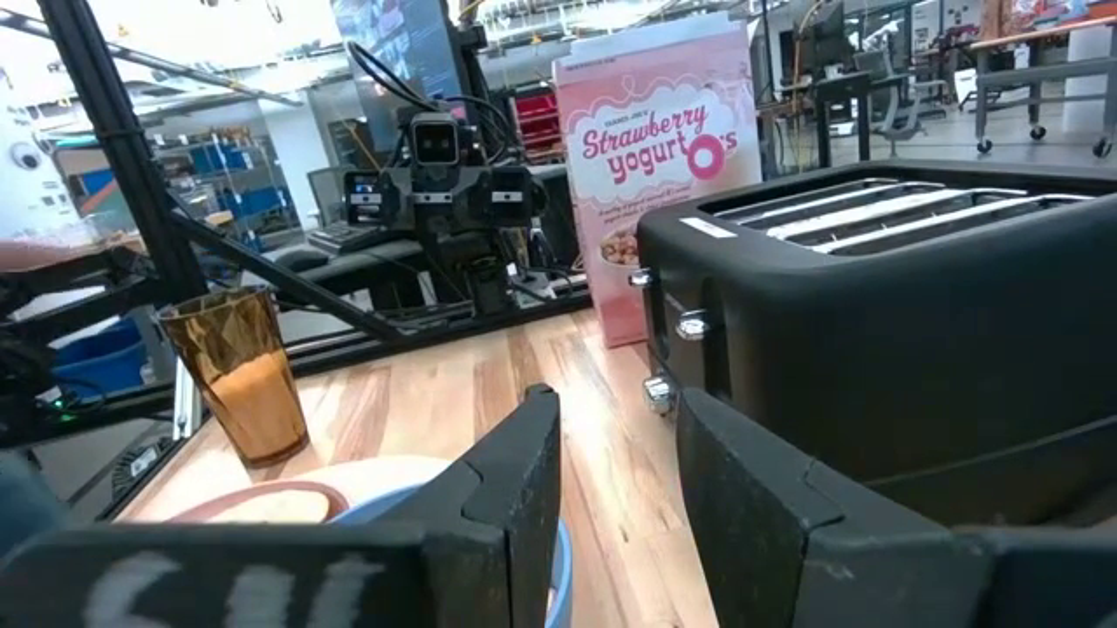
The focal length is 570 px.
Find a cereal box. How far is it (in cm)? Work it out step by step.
Location: (653, 84)
Endpoints: (571, 193), (759, 166)
Size in pixels = √((759 − 571)² + (193 − 166)²) = 190 px
Actual size ≈ 20.4 cm
Depth = focal length × actual size ÷ size in pixels = 570 × 20.4 ÷ 190 = 61.2 cm
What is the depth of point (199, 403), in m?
0.704
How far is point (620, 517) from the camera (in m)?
0.368
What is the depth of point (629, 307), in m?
0.639
